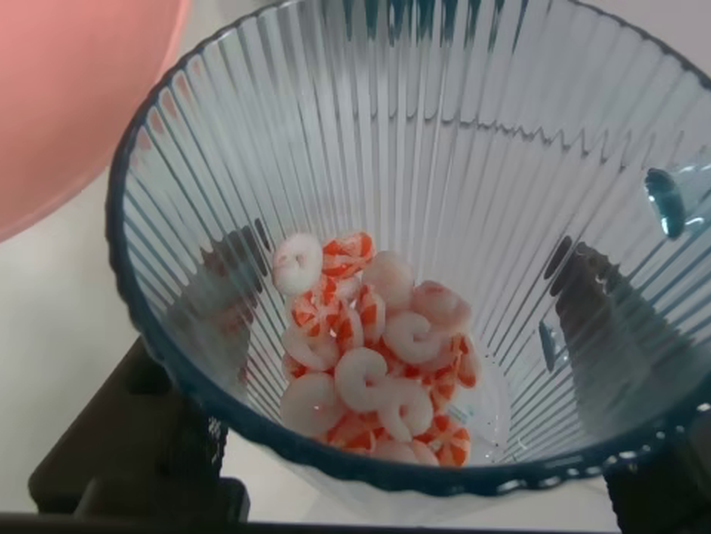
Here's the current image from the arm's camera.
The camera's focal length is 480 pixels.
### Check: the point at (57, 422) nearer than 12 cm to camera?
No.

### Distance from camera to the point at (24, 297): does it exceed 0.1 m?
Yes.

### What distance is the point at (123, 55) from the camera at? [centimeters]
11.8 cm.

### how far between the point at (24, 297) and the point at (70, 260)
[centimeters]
2.1 cm.

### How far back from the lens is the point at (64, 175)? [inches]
4.3 in.

